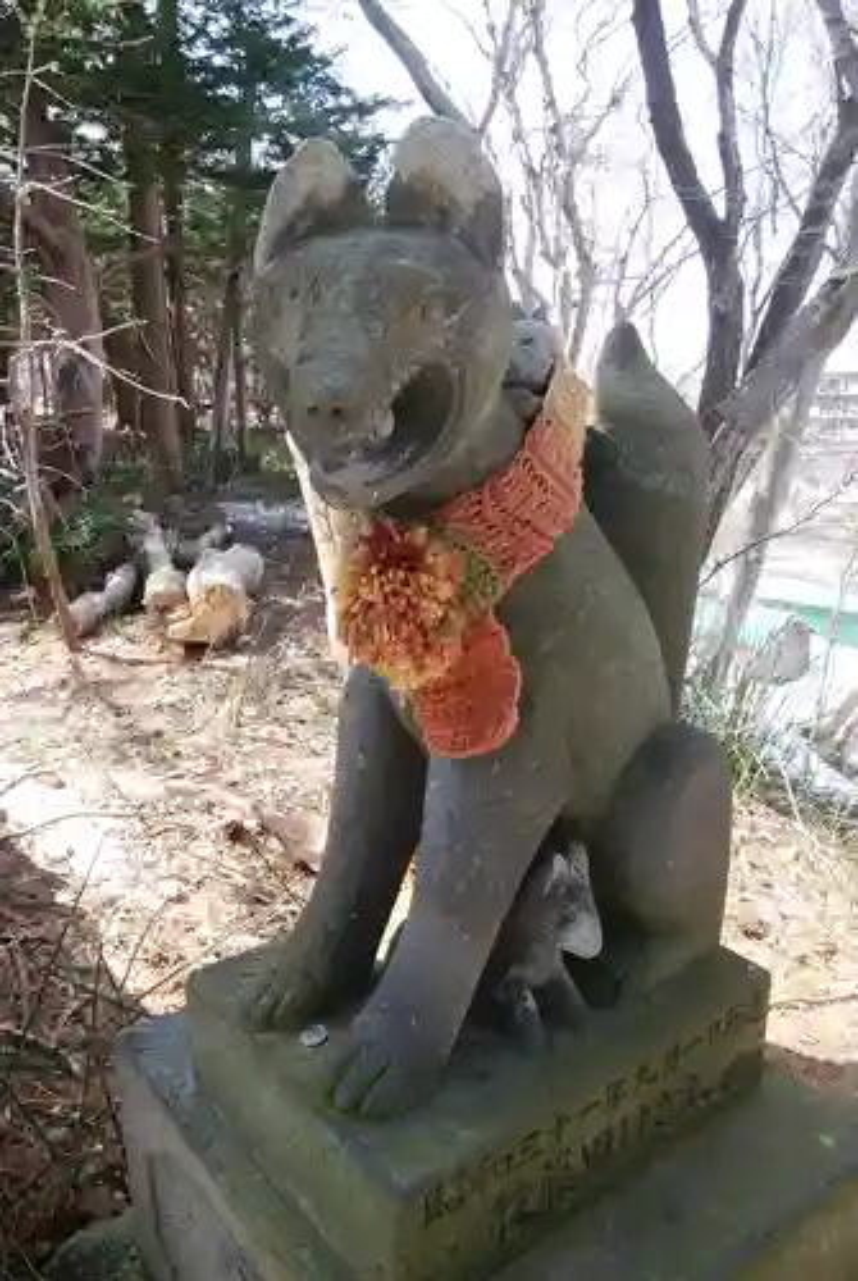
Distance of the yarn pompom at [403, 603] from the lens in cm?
Around 124 cm.
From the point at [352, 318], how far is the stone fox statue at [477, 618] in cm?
Roughly 24 cm in a straight line.
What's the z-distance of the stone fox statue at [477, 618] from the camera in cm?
Roughly 125 cm from the viewpoint.
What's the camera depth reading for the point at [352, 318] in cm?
113 cm.
